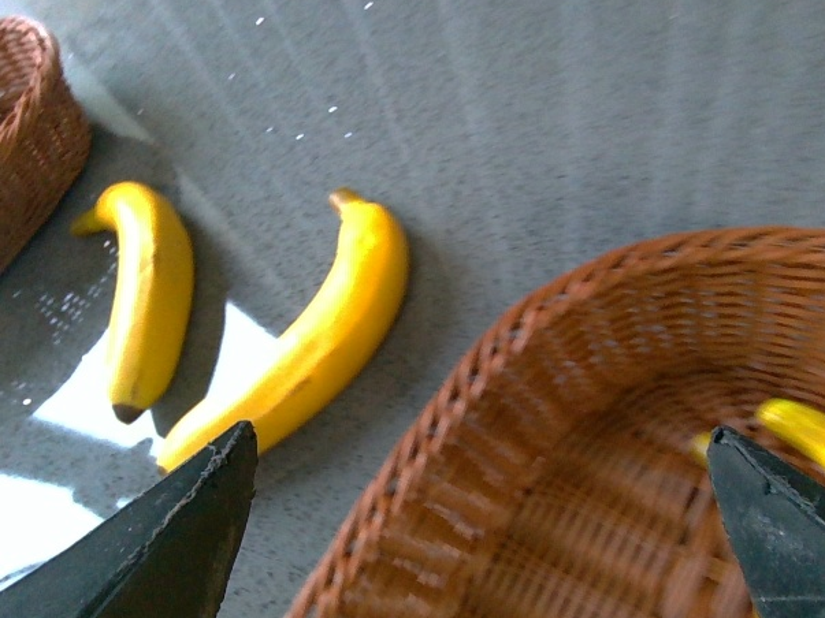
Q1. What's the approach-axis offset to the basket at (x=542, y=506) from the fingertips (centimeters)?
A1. Close to 7.9 cm.

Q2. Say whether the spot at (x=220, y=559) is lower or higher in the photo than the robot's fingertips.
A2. The spot at (x=220, y=559) is lower in the photo.

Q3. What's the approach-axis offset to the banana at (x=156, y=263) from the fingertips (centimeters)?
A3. Close to 20.0 cm.

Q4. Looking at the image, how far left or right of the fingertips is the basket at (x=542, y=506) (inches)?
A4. For the basket at (x=542, y=506): 1.4 in to the right.

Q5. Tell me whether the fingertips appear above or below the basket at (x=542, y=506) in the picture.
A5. In the picture, the fingertips are above the basket at (x=542, y=506).

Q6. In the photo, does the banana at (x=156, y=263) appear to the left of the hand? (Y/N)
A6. Y

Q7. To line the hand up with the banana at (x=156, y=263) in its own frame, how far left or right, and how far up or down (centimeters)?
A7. Aligning the claw with the banana at (x=156, y=263) in the gripper frame takes 16.5 cm to the left and 5.5 cm down.

